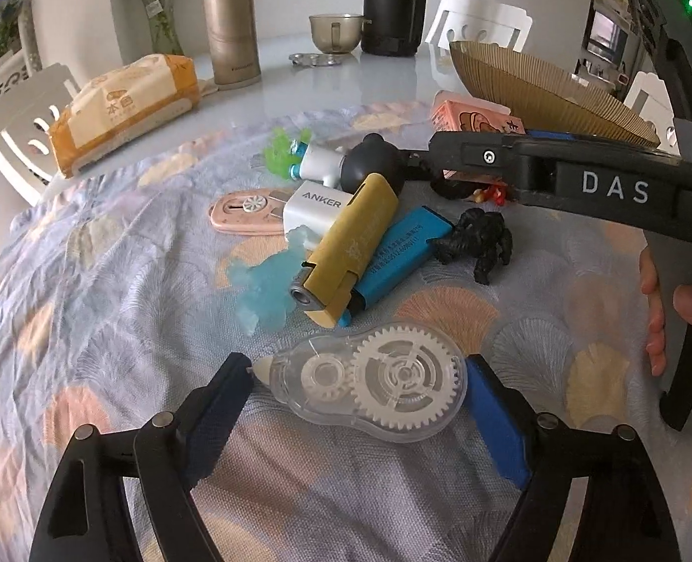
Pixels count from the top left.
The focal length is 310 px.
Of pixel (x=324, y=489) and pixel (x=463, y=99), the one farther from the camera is pixel (x=463, y=99).
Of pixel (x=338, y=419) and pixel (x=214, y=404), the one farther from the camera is pixel (x=338, y=419).
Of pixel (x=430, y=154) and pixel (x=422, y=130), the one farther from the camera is pixel (x=422, y=130).
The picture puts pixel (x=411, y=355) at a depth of 10.9 centimetres.
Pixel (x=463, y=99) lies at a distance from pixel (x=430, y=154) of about 4.3 centimetres.
